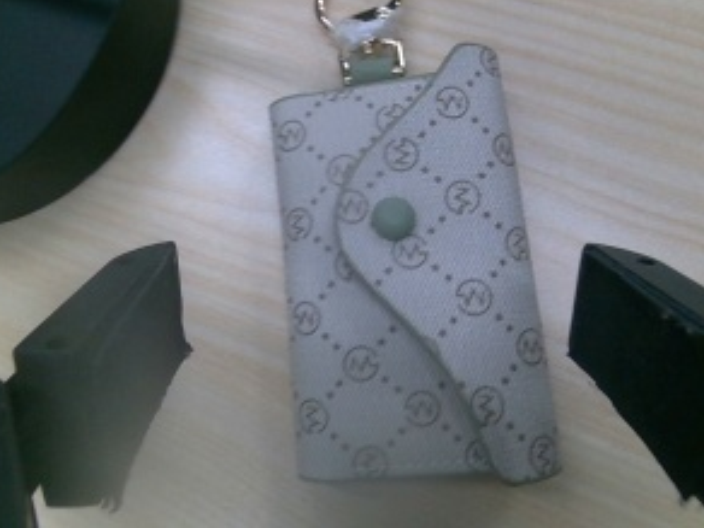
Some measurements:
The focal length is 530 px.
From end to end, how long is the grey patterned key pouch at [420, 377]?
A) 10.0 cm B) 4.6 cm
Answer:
A
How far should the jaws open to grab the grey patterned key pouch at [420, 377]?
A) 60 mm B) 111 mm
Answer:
A
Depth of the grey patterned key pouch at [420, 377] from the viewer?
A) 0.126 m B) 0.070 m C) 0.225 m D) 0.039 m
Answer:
A
